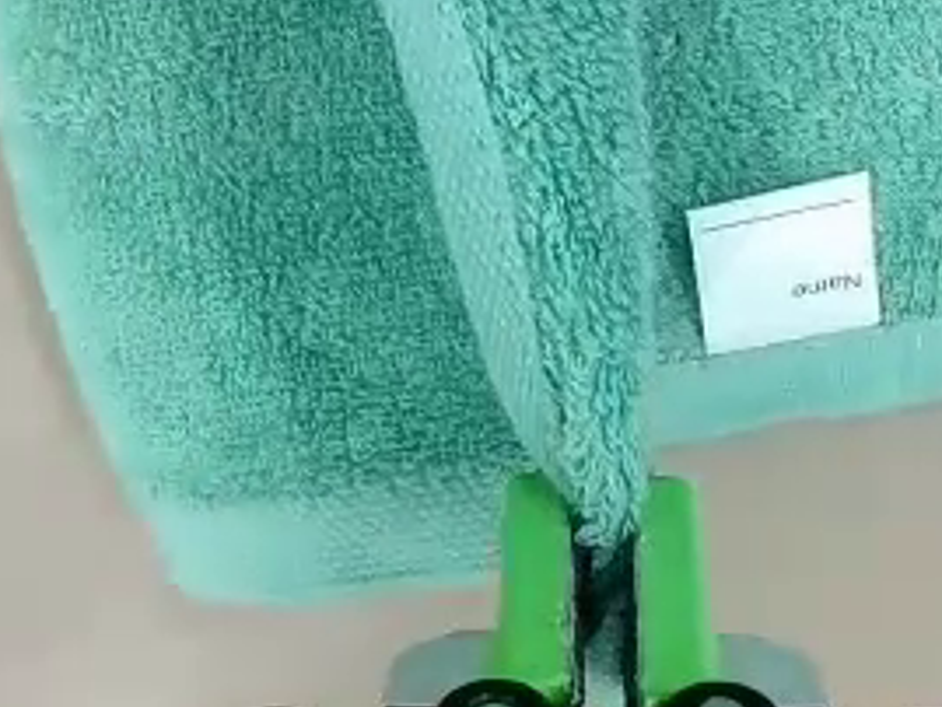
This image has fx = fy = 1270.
please estimate depth for the small white fabric label
Options: 15 inches | 8 inches
Answer: 8 inches
Check whether the small white fabric label measures more than 0.8 inches from side to side.
Options: No | Yes
Answer: Yes
